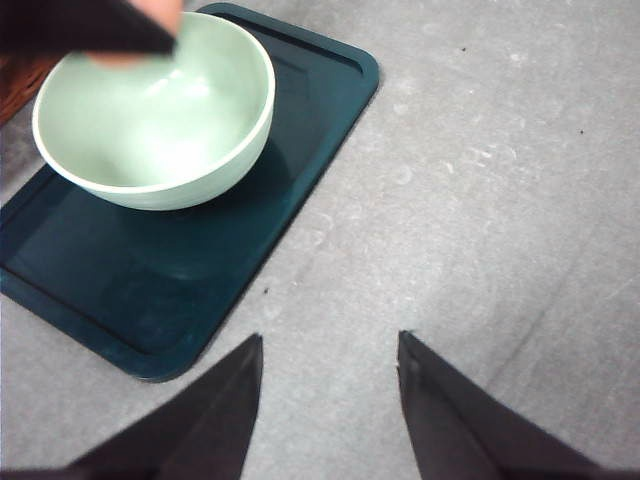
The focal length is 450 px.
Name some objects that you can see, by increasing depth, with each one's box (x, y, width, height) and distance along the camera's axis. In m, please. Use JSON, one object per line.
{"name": "dark teal tray", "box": [0, 3, 378, 378], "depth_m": 0.262}
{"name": "light green bowl", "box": [33, 13, 242, 197], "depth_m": 0.305}
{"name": "brown wicker basket", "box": [0, 55, 59, 71], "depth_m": 0.314}

